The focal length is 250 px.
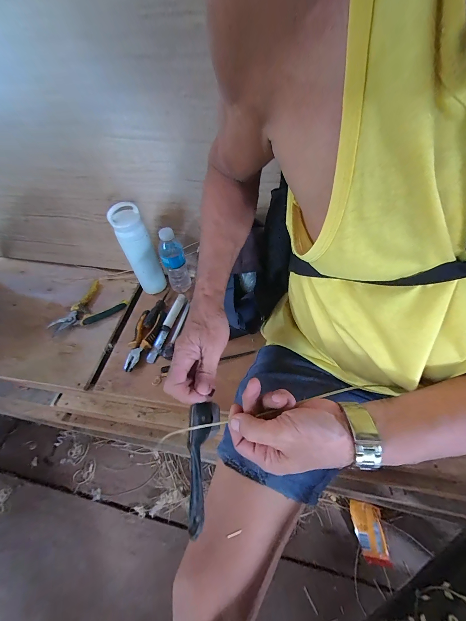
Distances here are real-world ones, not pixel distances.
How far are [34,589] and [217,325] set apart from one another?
2.564ft

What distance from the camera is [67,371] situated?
549 mm

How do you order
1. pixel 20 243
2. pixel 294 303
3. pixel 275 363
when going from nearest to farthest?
pixel 294 303 < pixel 275 363 < pixel 20 243

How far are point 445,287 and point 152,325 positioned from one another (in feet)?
1.754

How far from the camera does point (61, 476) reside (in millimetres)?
687

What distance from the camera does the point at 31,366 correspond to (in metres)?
0.555

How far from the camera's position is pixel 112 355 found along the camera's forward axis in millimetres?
564

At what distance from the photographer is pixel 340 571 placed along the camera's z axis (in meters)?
0.544

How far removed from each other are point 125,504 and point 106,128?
0.898m

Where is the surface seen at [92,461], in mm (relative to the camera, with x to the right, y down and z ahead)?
(-404, 435, 704)

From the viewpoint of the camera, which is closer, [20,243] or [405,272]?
[405,272]

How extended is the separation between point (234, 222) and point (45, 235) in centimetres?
63.6

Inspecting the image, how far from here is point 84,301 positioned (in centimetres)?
64.5

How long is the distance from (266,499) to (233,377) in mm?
231

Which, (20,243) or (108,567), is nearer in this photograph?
(108,567)

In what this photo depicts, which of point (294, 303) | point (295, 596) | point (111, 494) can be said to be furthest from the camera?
point (111, 494)

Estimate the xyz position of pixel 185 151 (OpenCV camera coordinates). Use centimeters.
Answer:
(-10.1, -33.4, 51.6)

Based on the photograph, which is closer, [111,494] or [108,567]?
[108,567]

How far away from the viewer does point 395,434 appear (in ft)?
0.750

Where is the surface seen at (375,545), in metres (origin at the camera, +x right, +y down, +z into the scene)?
(0.328, 0.542, 0.564)

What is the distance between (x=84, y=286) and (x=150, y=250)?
0.276 meters

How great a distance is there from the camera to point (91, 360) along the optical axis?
1.837 ft

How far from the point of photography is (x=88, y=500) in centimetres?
64.6
